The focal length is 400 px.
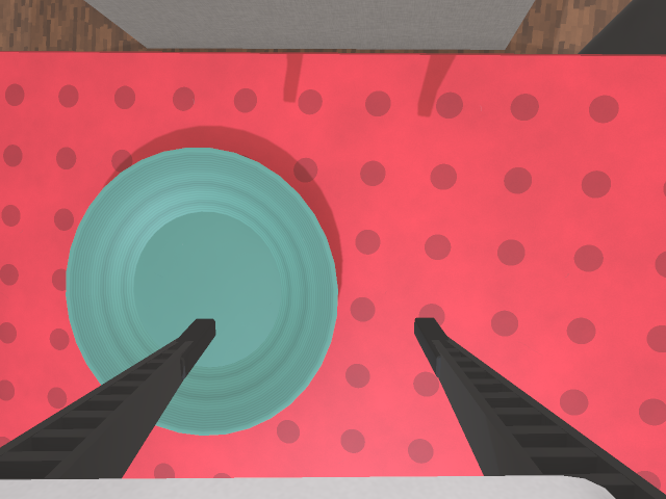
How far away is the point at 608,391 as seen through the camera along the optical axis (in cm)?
27.0

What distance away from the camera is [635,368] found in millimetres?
267

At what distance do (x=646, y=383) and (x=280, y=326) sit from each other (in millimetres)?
252

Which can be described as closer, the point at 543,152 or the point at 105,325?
the point at 543,152

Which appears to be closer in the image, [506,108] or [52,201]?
[506,108]

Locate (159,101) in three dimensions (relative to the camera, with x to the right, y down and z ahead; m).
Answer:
(-0.134, -0.115, 0.309)

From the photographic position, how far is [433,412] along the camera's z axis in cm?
28.7

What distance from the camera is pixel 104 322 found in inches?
12.15

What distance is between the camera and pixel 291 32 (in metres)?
0.941

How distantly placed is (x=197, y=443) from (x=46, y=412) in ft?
0.444

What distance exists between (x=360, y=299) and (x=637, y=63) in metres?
0.240

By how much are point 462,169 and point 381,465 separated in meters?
0.222

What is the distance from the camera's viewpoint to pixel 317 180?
0.293 metres

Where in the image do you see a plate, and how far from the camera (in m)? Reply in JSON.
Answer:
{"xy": [205, 265], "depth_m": 0.304}

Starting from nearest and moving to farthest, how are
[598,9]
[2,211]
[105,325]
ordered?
[105,325] → [2,211] → [598,9]

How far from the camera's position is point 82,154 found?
1.052ft

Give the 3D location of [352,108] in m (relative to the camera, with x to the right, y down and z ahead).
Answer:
(0.014, -0.102, 0.288)

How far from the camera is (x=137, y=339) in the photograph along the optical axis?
0.312 meters
